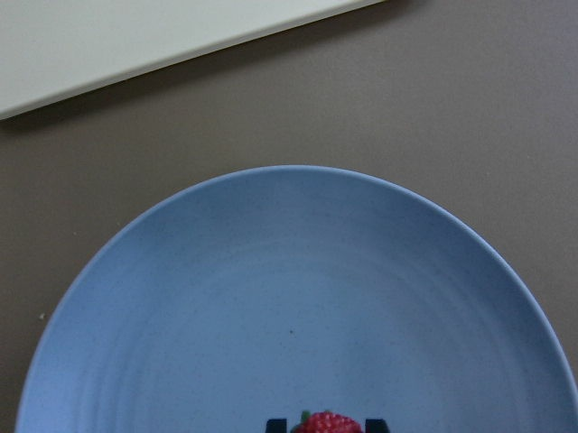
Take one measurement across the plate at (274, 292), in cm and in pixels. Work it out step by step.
Actual span ≈ 19.5 cm
Edge pixels: (62, 299), (534, 299)
Span in the image = 534 − 62 = 472 px
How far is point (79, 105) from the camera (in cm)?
23.9
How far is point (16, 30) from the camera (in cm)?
25.3
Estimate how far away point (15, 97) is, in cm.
24.0
